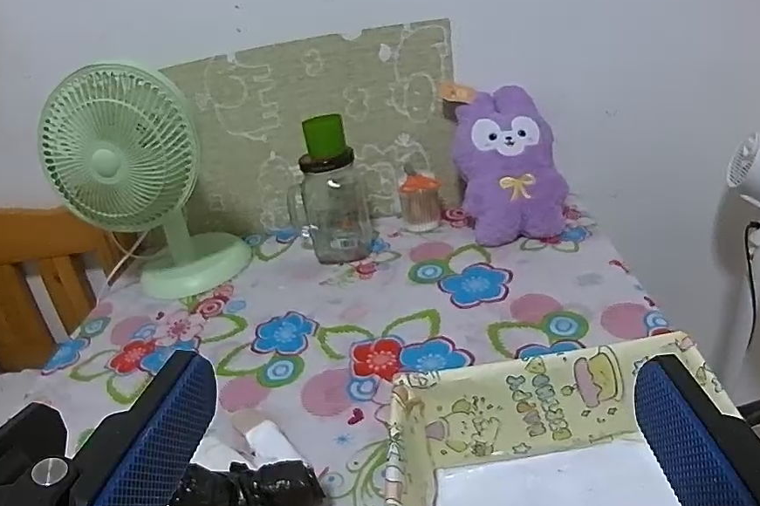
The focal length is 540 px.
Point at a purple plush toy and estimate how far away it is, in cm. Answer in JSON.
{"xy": [503, 148], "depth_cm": 68.1}
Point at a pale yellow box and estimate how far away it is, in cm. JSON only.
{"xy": [493, 412], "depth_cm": 32.5}
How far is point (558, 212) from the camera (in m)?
0.678
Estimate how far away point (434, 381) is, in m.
0.319
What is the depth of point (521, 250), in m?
0.660
